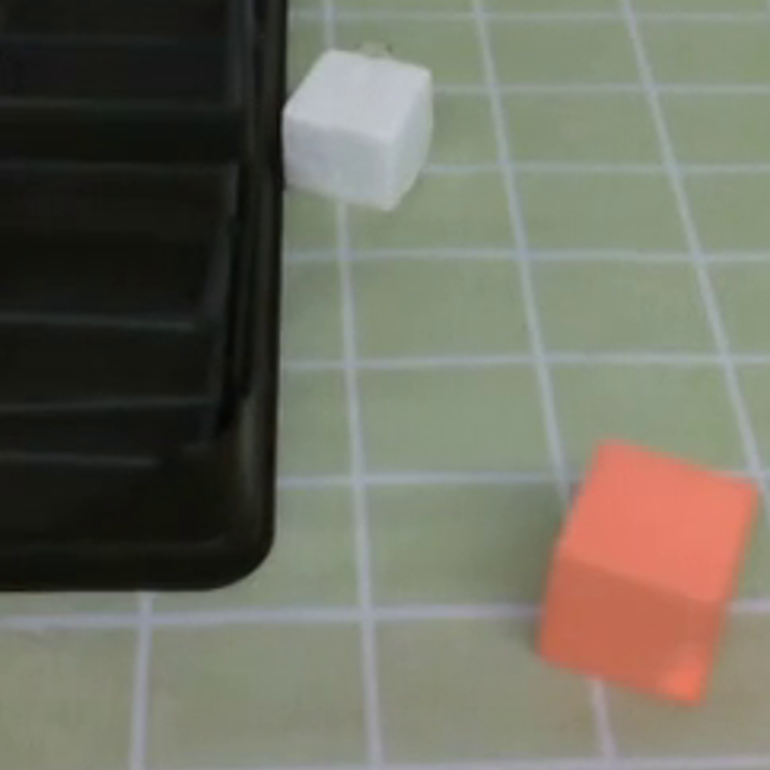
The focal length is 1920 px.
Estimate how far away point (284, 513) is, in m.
0.460
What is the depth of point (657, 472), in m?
0.433
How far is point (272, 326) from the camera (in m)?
0.493
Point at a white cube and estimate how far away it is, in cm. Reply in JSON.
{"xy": [357, 119], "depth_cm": 54.9}
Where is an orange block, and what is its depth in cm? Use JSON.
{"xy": [647, 558], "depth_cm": 41.3}
